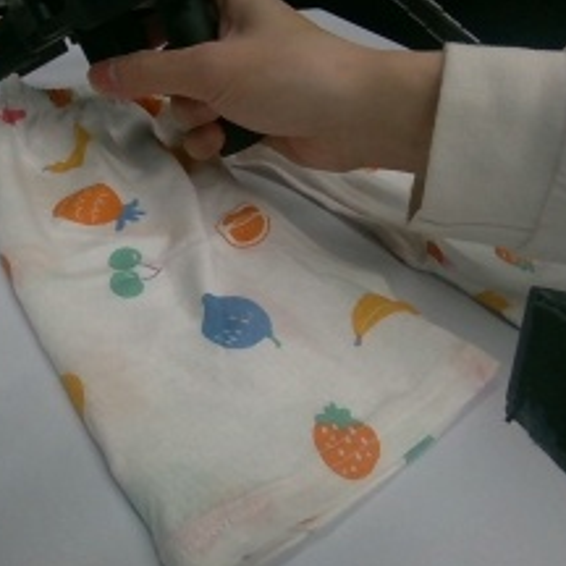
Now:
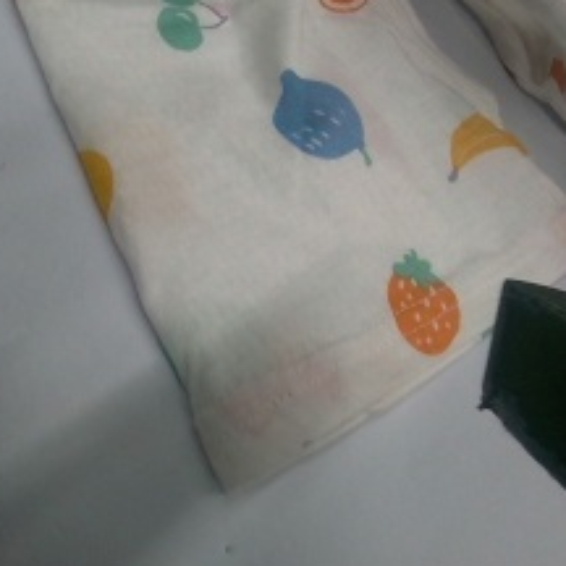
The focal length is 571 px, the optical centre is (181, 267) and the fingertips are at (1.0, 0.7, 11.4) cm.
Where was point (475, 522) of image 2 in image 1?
out of view
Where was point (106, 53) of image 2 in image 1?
[75, 309]
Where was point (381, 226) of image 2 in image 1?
[300, 389]
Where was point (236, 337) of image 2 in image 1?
[184, 485]
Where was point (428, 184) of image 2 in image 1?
[336, 351]
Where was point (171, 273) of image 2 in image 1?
[131, 447]
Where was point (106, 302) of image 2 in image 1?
[85, 477]
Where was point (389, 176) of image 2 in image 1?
[299, 352]
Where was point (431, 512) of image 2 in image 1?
out of view
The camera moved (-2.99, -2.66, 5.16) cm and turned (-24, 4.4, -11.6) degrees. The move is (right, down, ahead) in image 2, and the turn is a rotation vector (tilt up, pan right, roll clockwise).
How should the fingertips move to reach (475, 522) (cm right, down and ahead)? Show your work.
Match in image 1: out of view, so can't triangulate
Depth ≈ 13.6 cm
Right of the camera = (x − centre x) × depth ÷ focal length = (475 − 181) × 13.6 ÷ 571 = 7.0 cm
Down from the camera = (y − centre y) × depth ÷ focal length = (522 − 267) × 13.6 ÷ 571 = 6.1 cm
Offset = (right, down, depth) − fingertips = (7.0, 6.1, 13.6) − (1.0, 0.7, 11.4) = (6.0, 5.4, 2.2) cm
Would closing now pinch that exact spot? no
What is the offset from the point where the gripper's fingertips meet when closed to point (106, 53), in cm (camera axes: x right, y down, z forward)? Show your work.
Match in image 1: (75, 309)
Lens distortion: small
Without the rotation = (75, 309) rotated by (24, -4.4, 11.6) degrees = (39, 32)
Shift in x = 39 − 106 = -67 px
Pixels from centre = 39 − 181 = -142 px
Depth = (focal length × move right − pixels from centre × move ahead) ÷ shift = (571 × (-2.99) − (-142) × 5.16) ÷ (-67) = (-1707.29 − (-732.72)) ÷ (-67) = -974.57 ÷ (-67) = 14.5 cm
Right of the camera = (x − centre x) × depth ÷ focal length = (106 − 181) × 14.5 ÷ 571 = -1.9 cm
Down from the camera = (y − centre y) × depth ÷ focal length = (53 − 267) × 14.5 ÷ 571 = -5.4 cm
Offset = (right, down, depth) − fingertips = (-1.9, -5.4, 14.5) − (1.0, 0.7, 11.4) = (-2.9, -6.1, 3.1) cm
Would closing now pinch that exact spot? no
